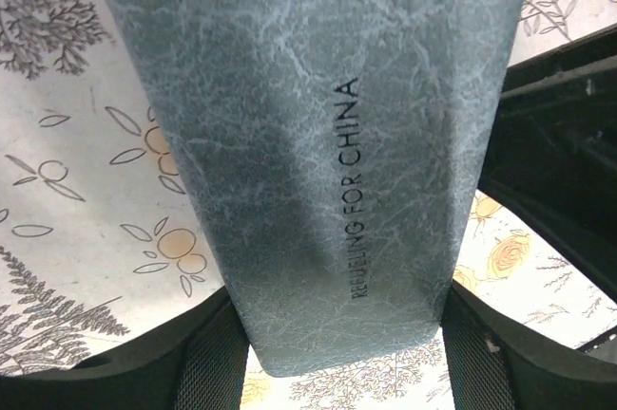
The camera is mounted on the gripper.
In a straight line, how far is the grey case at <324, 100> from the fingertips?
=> It measures 3.4 inches.
